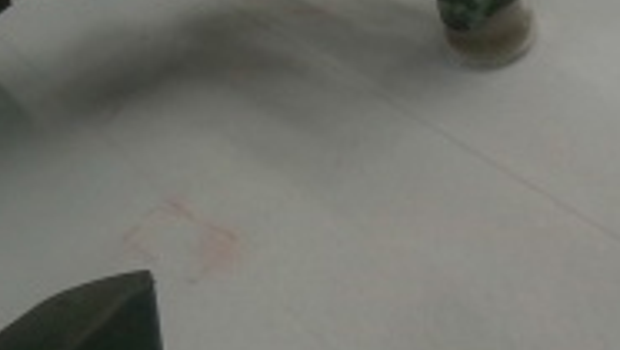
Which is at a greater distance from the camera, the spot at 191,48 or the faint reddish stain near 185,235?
the spot at 191,48
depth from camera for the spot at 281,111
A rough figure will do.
~33 centimeters
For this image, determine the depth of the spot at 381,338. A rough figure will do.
~23 centimeters
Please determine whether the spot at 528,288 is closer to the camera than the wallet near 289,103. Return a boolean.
I can't tell, because I don't see any wallet.
